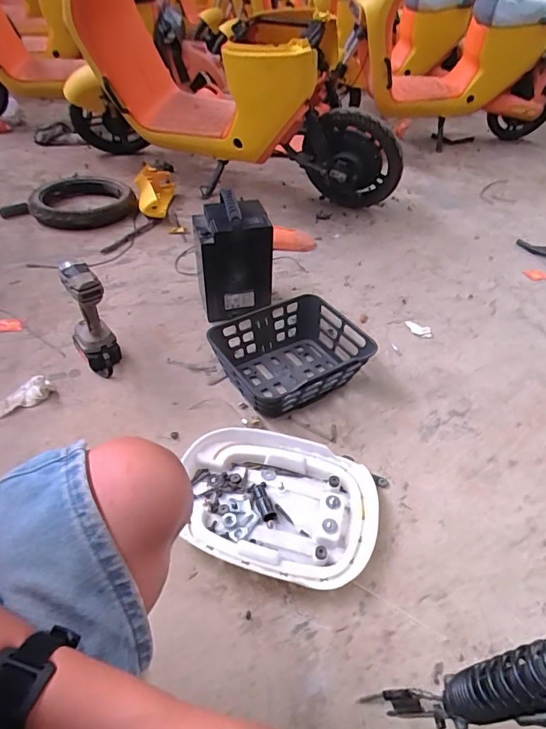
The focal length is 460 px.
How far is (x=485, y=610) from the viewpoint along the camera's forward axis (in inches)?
29.35

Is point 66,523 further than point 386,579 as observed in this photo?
No

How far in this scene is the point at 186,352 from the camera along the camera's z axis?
3.849ft

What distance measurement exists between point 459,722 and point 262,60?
1602 millimetres

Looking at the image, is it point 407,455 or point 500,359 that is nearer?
point 407,455

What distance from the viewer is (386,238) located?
1824 millimetres

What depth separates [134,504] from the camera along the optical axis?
36.9 cm

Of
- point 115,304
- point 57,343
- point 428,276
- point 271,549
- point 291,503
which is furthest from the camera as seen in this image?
point 428,276

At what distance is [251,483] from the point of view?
884 mm

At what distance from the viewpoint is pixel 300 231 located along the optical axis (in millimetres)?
1684

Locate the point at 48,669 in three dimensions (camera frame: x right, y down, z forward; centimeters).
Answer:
(-14.2, 19.3, 29.1)

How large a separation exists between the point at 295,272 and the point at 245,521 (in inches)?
35.90

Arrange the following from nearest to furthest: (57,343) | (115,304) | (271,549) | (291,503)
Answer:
1. (271,549)
2. (291,503)
3. (57,343)
4. (115,304)

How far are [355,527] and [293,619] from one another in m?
0.193

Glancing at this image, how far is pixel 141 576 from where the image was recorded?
0.381m

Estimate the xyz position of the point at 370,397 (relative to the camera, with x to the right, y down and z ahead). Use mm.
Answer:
(237, 79, 1109)

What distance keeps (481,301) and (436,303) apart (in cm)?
17.3

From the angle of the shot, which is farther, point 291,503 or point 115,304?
point 115,304

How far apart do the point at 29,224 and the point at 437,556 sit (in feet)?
5.135

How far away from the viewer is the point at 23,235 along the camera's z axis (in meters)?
1.524

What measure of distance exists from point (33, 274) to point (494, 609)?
1401 mm

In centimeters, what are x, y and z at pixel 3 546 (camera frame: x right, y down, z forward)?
(-20.8, 14.0, 35.4)

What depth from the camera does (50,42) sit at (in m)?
2.202
